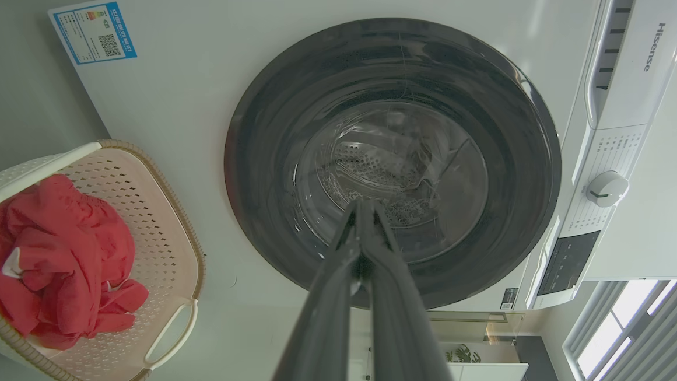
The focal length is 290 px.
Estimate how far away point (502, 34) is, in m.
0.329
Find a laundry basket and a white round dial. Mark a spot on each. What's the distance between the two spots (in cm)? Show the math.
Laundry basket: at (160, 209), depth ~ 43.5 cm
White round dial: at (606, 186), depth ~ 43.4 cm
Difference in the image plane ~ 69.6 cm
Depth difference = 43.5 - 43.4 = 0.1 cm
Distance = sqrt(difference in the image plane**2 + depth difference**2) = sqrt(69.6**2 + 0.1**2) = 69.6 cm
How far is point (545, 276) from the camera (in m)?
0.559
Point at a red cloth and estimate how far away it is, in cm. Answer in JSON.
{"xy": [56, 250], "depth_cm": 32.4}
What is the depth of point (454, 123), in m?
0.364
